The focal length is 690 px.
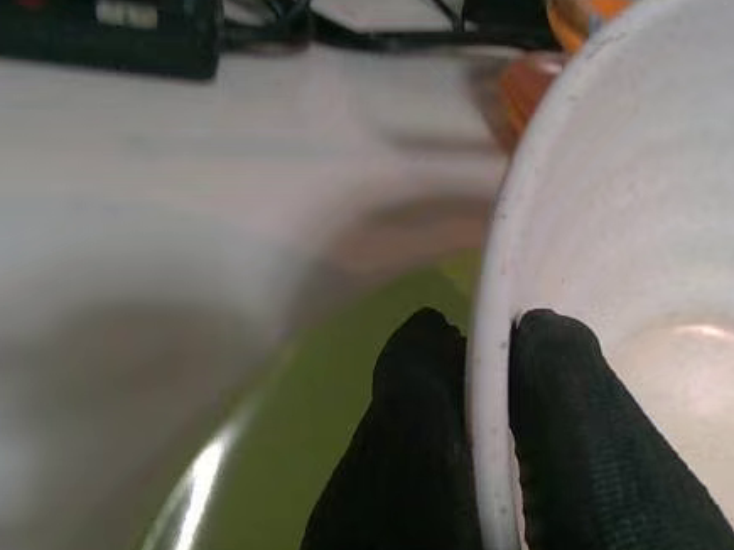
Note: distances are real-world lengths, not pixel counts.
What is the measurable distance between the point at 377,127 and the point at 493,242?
26.1 cm

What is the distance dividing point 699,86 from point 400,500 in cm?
10.2

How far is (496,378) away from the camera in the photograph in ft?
0.23

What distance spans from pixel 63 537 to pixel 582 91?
0.473 feet

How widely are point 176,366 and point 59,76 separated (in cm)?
19.2

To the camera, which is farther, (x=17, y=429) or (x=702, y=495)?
(x=17, y=429)

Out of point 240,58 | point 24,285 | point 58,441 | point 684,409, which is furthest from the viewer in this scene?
point 240,58

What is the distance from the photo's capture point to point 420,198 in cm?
28.5

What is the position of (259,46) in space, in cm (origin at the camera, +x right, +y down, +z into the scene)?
(-5.7, -12.1, 37.3)

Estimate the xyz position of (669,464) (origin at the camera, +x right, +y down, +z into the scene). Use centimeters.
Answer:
(2.8, 1.8, 6.1)

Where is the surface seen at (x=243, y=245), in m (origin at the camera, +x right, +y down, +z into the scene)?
(-0.043, -0.010, 0.245)

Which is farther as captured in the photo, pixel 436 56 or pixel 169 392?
pixel 436 56

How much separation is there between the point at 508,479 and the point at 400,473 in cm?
1.2

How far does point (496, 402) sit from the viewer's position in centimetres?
7.0

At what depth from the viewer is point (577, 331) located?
0.257ft

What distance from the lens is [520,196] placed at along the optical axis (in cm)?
7.8

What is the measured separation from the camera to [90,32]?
1.055ft

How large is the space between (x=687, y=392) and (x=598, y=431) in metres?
0.09

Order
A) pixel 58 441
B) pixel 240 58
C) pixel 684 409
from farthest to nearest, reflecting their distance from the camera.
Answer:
1. pixel 240 58
2. pixel 58 441
3. pixel 684 409

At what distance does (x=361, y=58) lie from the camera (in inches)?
15.17

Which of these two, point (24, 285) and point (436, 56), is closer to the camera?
point (24, 285)

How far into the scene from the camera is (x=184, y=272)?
0.23 m

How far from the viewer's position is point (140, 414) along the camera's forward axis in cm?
18.3
